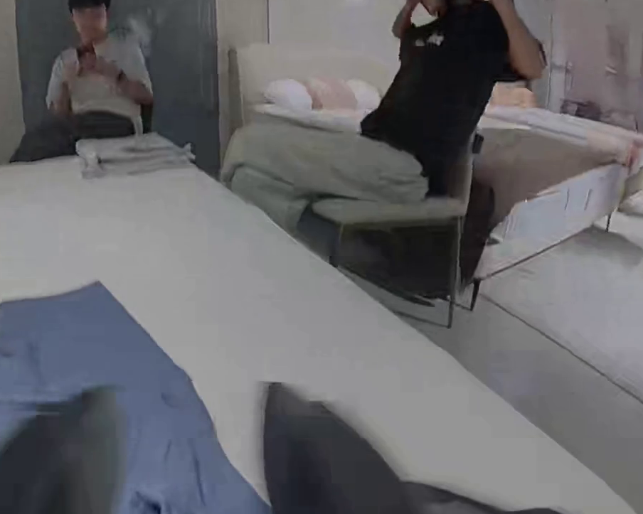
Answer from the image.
Checking point x=447, y=372 against point x=106, y=71, the one with less depth is point x=447, y=372.
The estimated distance from point x=447, y=372 to point x=386, y=281 is 1.25m.
Point x=262, y=36 lies at roughly 2.79m from the camera.
From the lens, point x=386, y=281 is about 1.65m away.
The extra depth of point x=502, y=117 over point x=511, y=390 is 2.33m.
Seen from the camera, point x=108, y=141 lies at a depth of 1.08m.
The direct distance between point x=262, y=36 and point x=108, y=141 works out to 2.18m.
